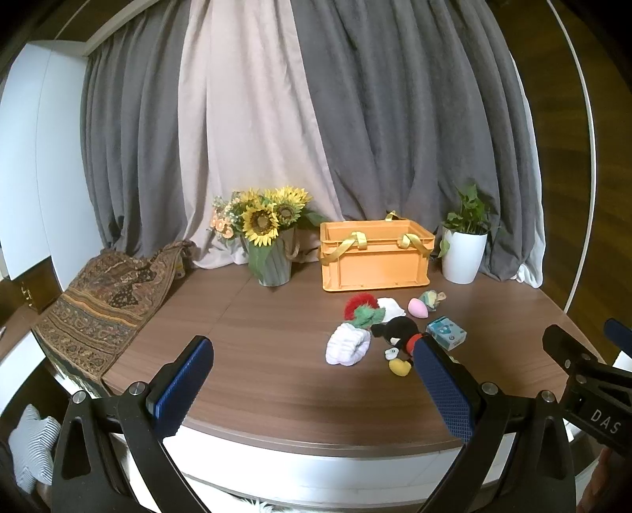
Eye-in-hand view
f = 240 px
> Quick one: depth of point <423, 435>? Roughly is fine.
It's 25 cm away.
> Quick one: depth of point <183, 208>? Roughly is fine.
It's 79 cm away.
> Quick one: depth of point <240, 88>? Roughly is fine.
It's 56 cm away.
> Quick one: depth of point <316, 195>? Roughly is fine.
It's 72 cm away.
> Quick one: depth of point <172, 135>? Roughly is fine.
It's 65 cm away.
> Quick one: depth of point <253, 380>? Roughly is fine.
It's 38 cm away.
